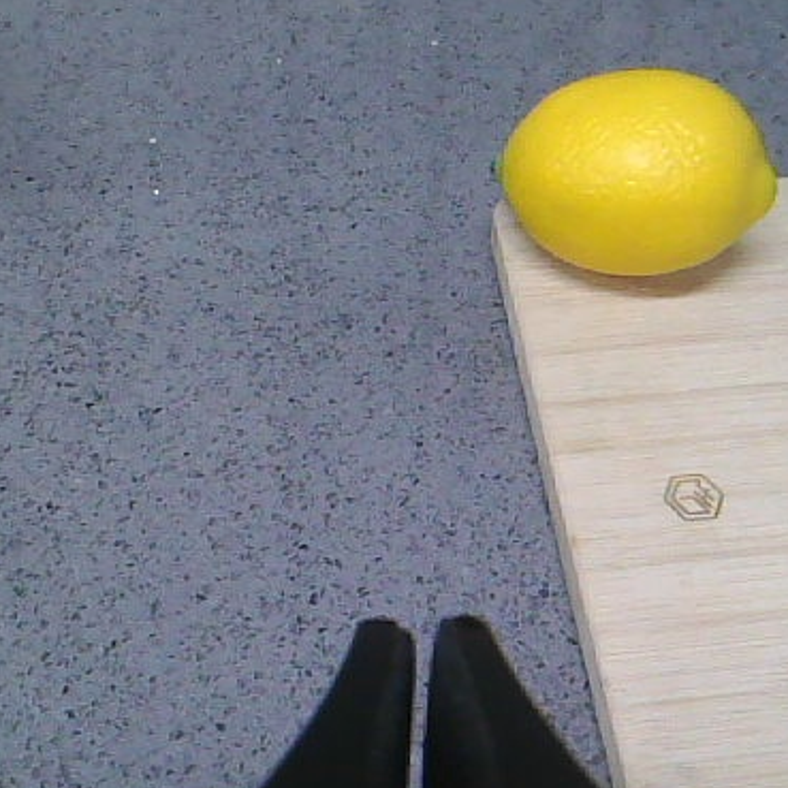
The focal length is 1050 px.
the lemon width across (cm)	8
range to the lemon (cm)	32
